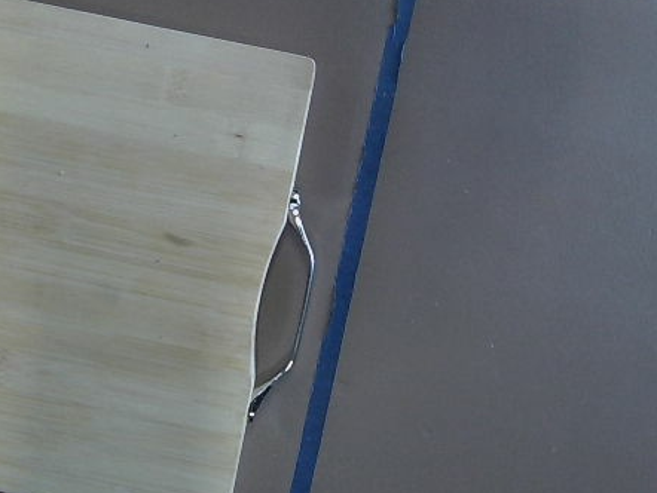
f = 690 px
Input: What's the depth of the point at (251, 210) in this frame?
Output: 33.7 centimeters
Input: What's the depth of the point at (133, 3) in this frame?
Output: 33.7 centimeters
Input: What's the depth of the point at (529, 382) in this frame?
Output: 35.9 centimeters
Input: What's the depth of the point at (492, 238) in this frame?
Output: 35.2 centimeters
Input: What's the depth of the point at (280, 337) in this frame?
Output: 35.3 centimeters
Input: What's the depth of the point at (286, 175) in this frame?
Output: 33.6 centimeters
